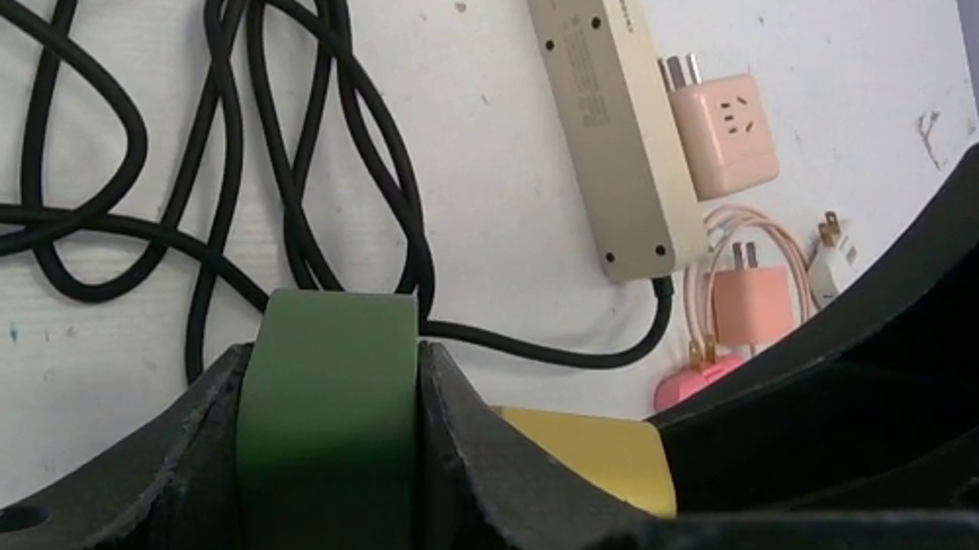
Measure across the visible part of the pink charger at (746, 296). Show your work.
Physical span ≈ 4.5 cm
Edge pixels: (712, 300), (792, 293)
Apparent span = sqrt((792 - 712)^2 + (300 - 293)^2) = 80 px
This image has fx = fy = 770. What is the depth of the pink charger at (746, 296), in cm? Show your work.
Distance = focal length * physical span / apparent span = 770 * 4.5 / 80 = 43.3 cm
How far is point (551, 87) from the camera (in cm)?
39.8
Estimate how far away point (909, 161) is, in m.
0.571
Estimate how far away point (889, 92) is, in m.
0.572
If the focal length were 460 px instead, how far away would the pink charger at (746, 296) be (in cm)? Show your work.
Distance = focal length * physical span / apparent span = 460 * 4.5 / 80 = 25.9 cm
